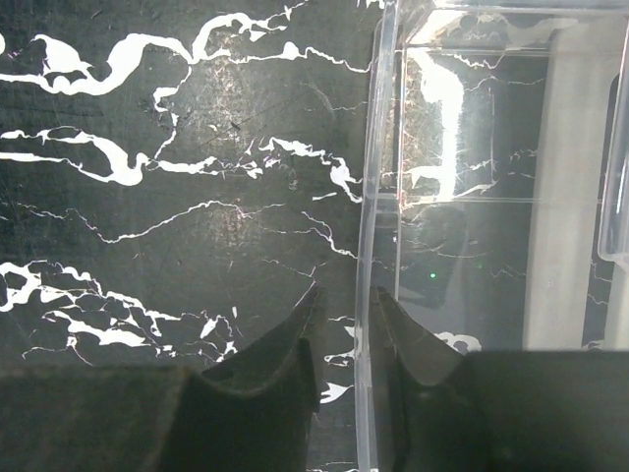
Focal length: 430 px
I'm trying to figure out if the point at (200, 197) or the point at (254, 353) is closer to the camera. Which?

Of the two, the point at (200, 197) and the point at (254, 353), the one nearest the camera is the point at (254, 353).

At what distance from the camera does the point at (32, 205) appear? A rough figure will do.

Relative to the camera, the point at (32, 205) sits at a depth of 8in.

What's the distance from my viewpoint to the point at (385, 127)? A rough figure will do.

From where the picture was taken, the point at (385, 127) is about 7in away.

